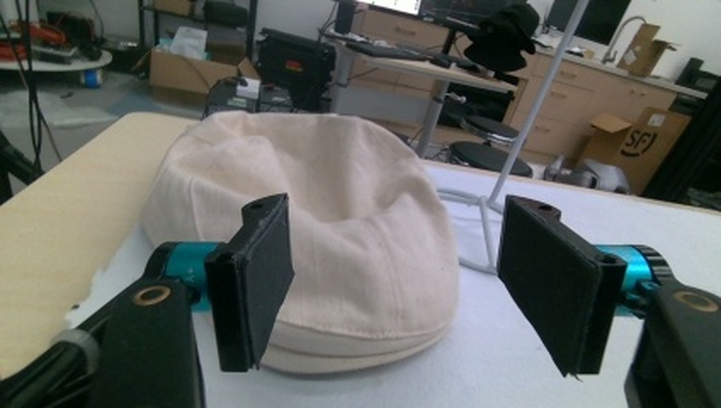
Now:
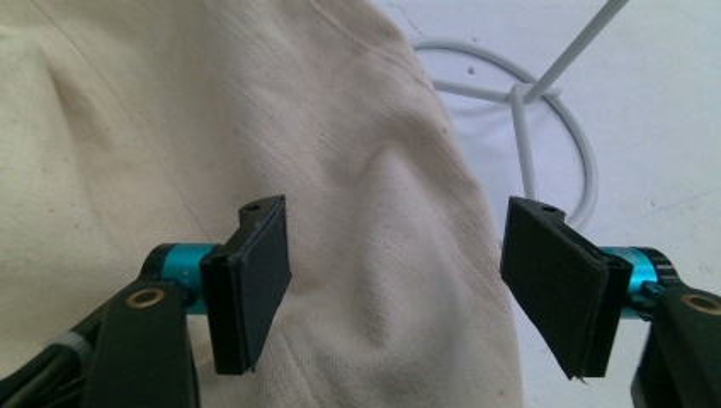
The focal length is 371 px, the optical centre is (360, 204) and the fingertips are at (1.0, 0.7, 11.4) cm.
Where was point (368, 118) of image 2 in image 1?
[396, 180]
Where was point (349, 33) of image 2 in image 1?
[393, 153]
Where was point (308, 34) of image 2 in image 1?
[376, 151]
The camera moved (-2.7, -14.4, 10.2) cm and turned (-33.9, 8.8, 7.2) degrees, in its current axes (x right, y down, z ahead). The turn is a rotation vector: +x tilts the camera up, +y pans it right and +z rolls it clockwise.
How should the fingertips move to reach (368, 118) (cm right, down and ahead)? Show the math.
Same point in image 1: (396, 180)
Lens distortion: small
Without the rotation = (396, 180) rotated by (33.9, -8.8, -7.2) degrees = (318, -83)
Parallax in y = -83 − 118 = -201 px
Pixels from centre = -83 − 204 = -287 px
Depth = (focal length × move down − pixels from centre × move ahead) / parallax = (371 × (-14.4) − (-287) × 10.2) / (-201) = (-5342.4 − (-2927.4)) / (-201) = -2415 / (-201) = 12.0 cm
Right of the camera = (x − centre x) × depth / focal length = (368 − 360) × 12.0 / 371 = 0.3 cm
Down from the camera = (y − centre y) × depth / focal length = (118 − 204) × 12.0 / 371 = -2.8 cm
From the fingertips = (right, down, depth) − fingertips = (0.3, -2.8, 12.0) − (1.0, 0.7, 11.4) = (-0.7, -3.5, 0.6) cm
Would the fingertips close on that exact spot? no
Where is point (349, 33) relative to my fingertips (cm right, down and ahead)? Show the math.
Same point in image 1: (393, 153)
Lens distortion: small
Without the rotation = (393, 153) rotated by (33.9, -8.8, -7.2) degrees = (309, -128)
Parallax in y = -128 − 33 = -161 px
Pixels from centre = -128 − 204 = -332 px
Depth = (focal length × move down − pixels from centre × move ahead) / parallax = (371 × (-14.4) − (-332) × 10.2) / (-161) = (-5342.4 − (-3386.4)) / (-161) = -1956 / (-161) = 12.1 cm
Right of the camera = (x − centre x) × depth / focal length = (349 − 360) × 12.1 / 371 = -0.4 cm
Down from the camera = (y − centre y) × depth / focal length = (33 − 204) × 12.1 / 371 = -5.6 cm
From the fingertips = (right, down, depth) − fingertips = (-0.4, -5.6, 12.1) − (1.0, 0.7, 11.4) = (-1.4, -6.3, 0.7) cm
Would the fingertips close on that exact spot? no
